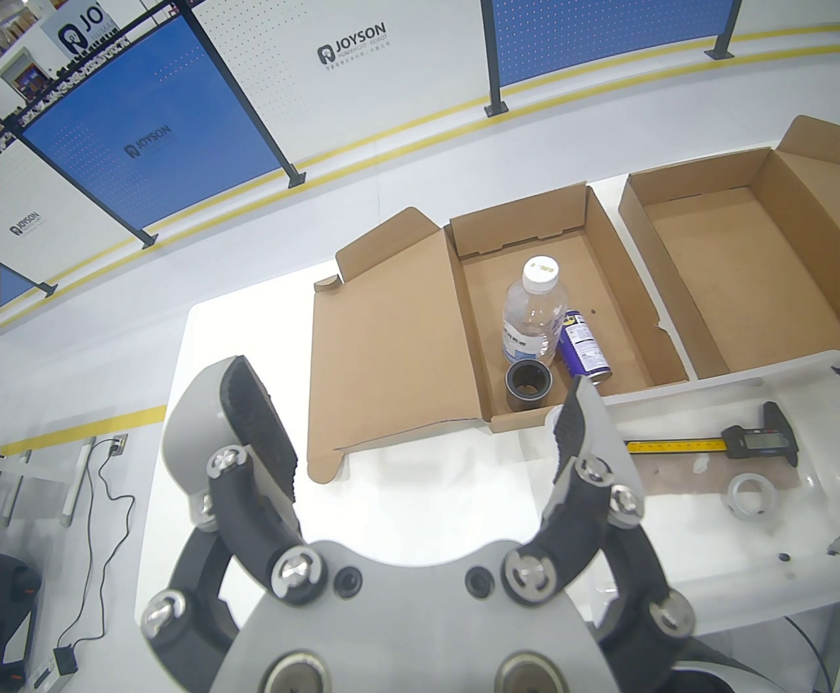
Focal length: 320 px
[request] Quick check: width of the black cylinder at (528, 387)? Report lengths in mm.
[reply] It's about 52 mm across.
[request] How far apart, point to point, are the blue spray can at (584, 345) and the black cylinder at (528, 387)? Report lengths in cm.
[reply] Just about 8.5 cm.
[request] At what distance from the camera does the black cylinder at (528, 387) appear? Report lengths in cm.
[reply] 37.2 cm.
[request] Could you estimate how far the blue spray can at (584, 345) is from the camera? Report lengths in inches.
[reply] Close to 14.7 in.
